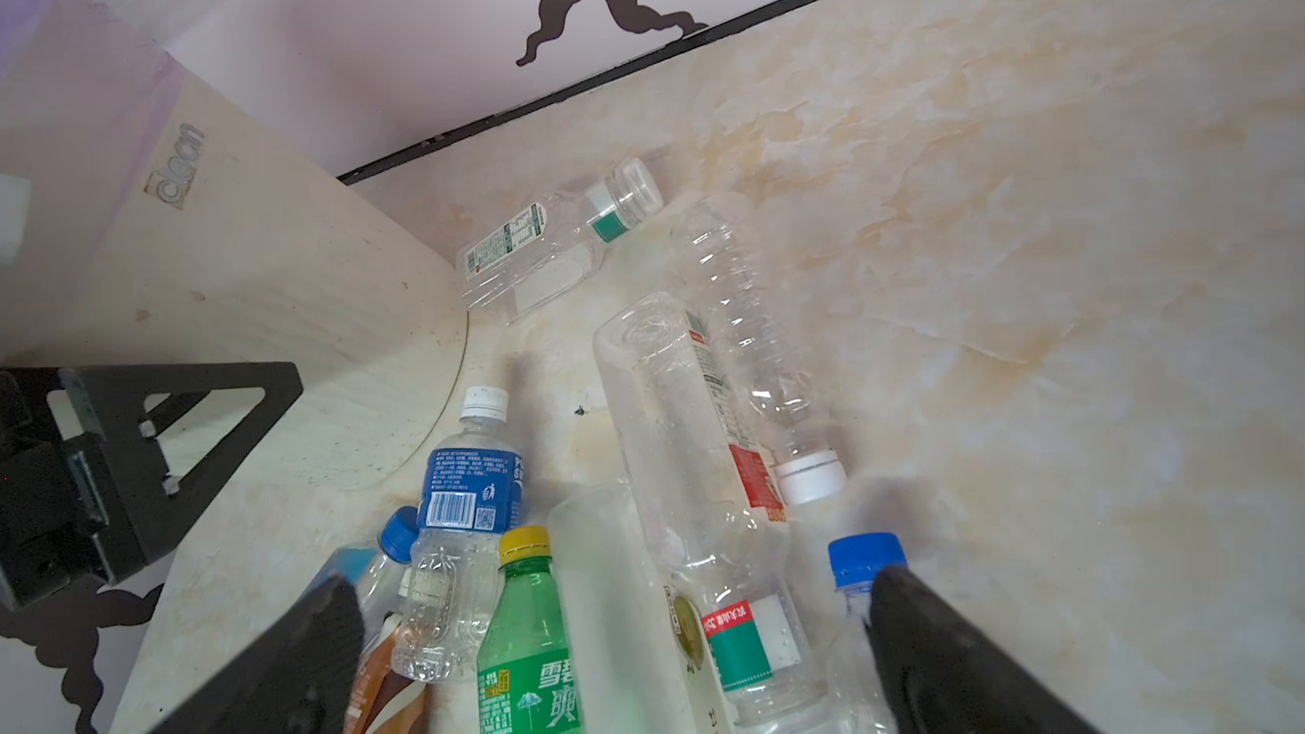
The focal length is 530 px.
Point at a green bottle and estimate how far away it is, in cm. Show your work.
Pixel: (527, 685)
Edges: (478, 671), (569, 656)
Size in pixels = √((569 - 478)² + (671 - 656)²) = 92 px
Real size ≈ 4.7 cm
Distance from the camera = focal length · real size / size in pixels = 530 · 4.7 / 92 = 27.1 cm
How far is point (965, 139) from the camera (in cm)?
29.9
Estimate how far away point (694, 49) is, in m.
0.475
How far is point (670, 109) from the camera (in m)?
0.436
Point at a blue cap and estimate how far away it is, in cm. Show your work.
Pixel: (861, 554)
Edges: (830, 565), (902, 550)
Size in pixels = √((902 - 830)² + (565 - 550)²) = 74 px
Real size ≈ 3.0 cm
Distance from the camera = focal length · real size / size in pixels = 530 · 3.0 / 74 = 21.5 cm
